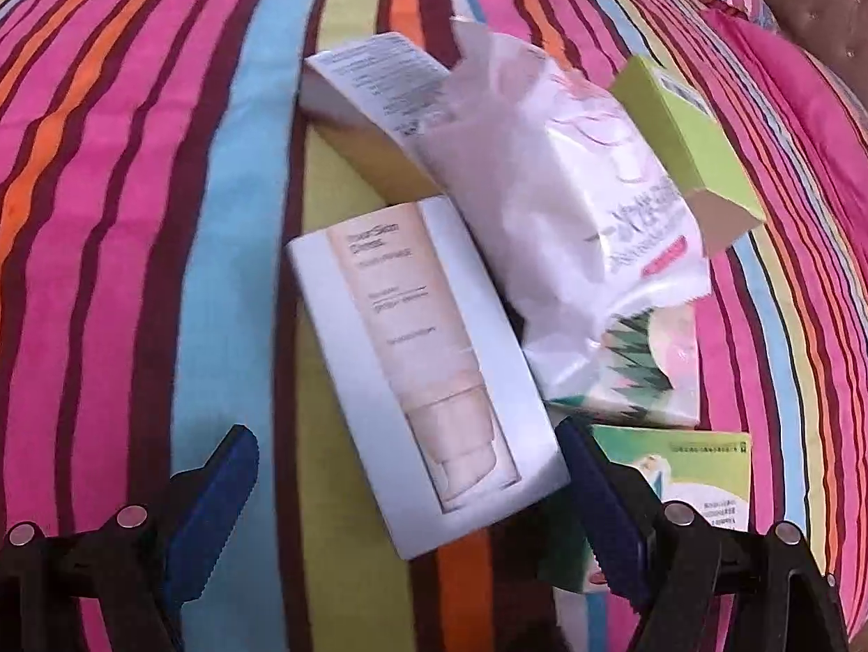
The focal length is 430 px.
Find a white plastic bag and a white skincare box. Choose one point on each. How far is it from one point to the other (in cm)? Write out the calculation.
White plastic bag: at (584, 230), depth ≈ 9.1 cm
White skincare box: at (445, 413), depth ≈ 9.7 cm
Offset in the image plane ≈ 5.3 cm
Depth offset = 9.7 - 9.1 = 0.6 cm
Distance = √(offset in the image plane² + depth offset²) = √(5.3² + 0.6²) = 5.3 cm
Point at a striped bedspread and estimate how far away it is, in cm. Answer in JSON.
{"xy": [84, 161], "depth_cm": 13.1}
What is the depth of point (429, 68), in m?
0.141
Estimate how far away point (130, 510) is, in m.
0.068
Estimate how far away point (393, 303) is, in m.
0.103
